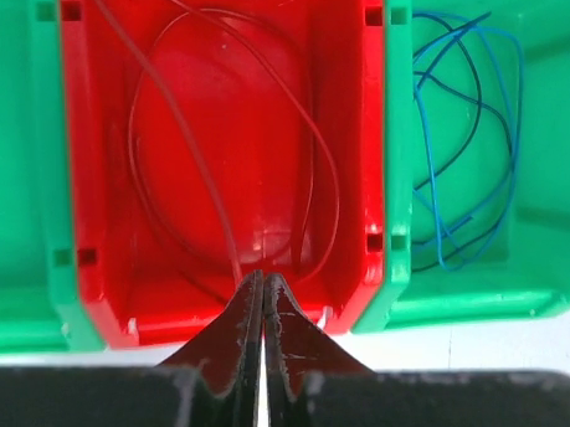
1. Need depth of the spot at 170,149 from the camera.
9.9 inches.
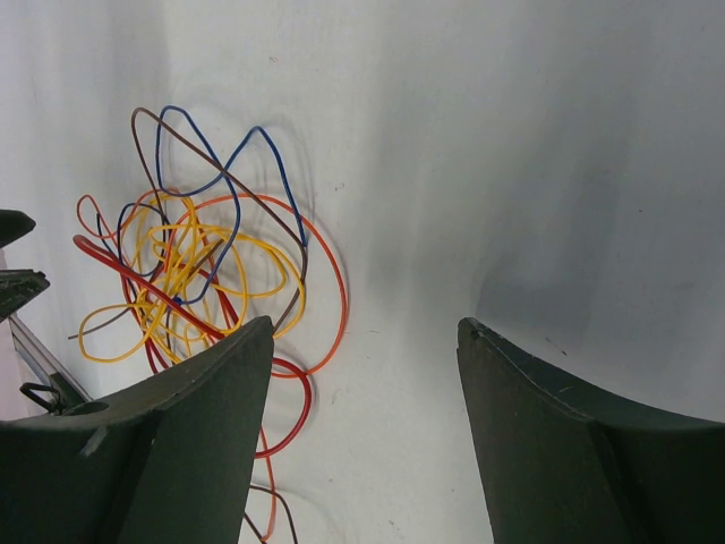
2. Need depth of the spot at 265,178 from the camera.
8.4 inches.
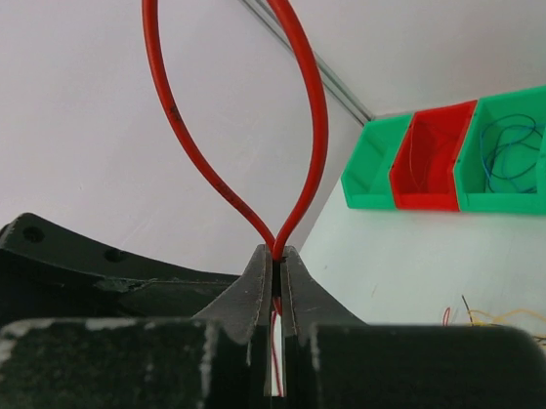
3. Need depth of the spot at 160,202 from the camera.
29.0 inches.
